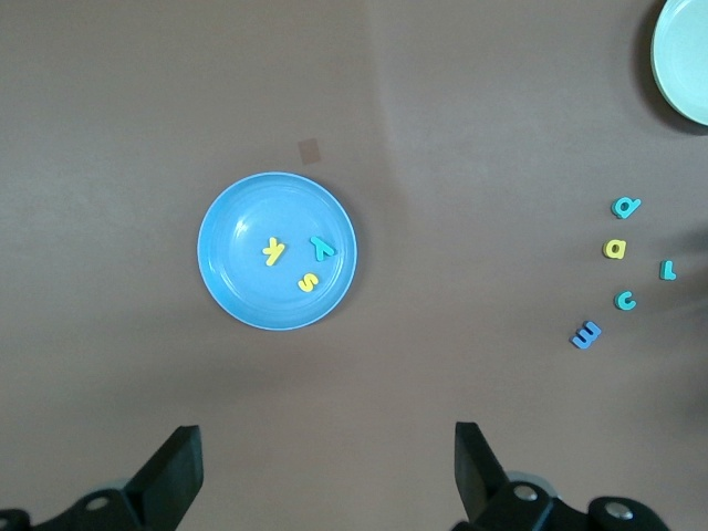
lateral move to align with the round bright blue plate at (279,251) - left: 90 mm
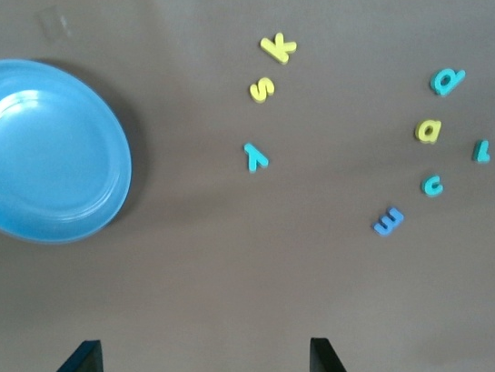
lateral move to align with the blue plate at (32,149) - left: 207 mm
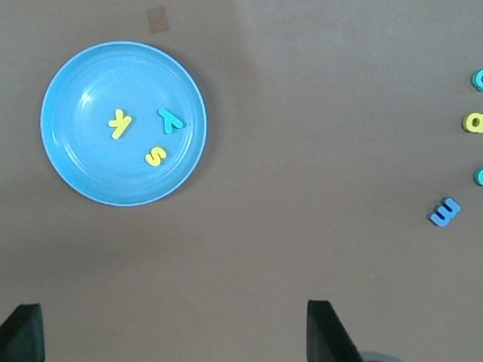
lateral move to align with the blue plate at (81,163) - left: 144 mm
